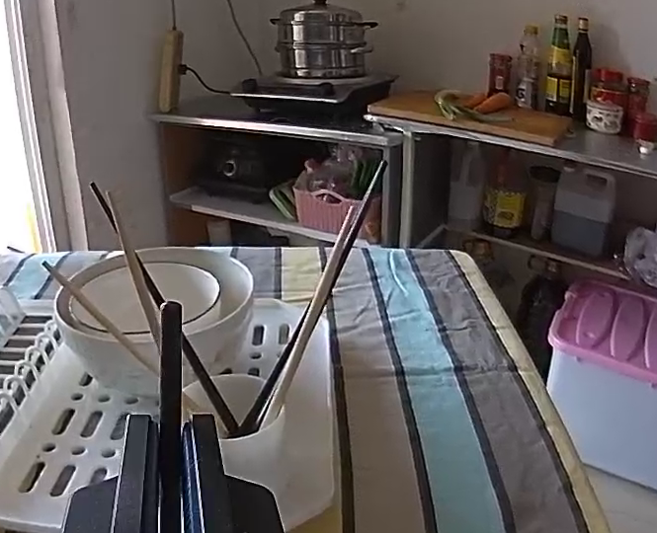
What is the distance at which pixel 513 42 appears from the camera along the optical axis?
1573 mm

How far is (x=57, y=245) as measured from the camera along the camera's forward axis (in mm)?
1586

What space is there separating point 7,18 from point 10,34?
0.149 feet

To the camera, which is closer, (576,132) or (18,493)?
(18,493)

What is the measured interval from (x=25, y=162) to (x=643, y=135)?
1.632m

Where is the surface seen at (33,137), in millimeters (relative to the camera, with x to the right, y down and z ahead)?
(-768, -352, 1452)

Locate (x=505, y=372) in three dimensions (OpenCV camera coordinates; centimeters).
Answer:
(15.8, 8.9, 51.2)

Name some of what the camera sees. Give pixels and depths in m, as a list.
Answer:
- pink-lidded box [650, 380]: 1.175 m

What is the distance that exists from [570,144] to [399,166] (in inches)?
15.96

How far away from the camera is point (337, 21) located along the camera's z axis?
150.9 cm

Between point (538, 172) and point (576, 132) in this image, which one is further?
point (538, 172)

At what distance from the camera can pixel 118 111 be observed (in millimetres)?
1553

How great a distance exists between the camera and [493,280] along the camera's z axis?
172.8 cm

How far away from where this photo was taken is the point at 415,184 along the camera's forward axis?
56.98 inches

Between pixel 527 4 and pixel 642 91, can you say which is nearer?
pixel 642 91

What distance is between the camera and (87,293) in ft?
1.530

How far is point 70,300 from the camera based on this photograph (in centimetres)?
44.5

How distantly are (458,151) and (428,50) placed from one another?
327mm
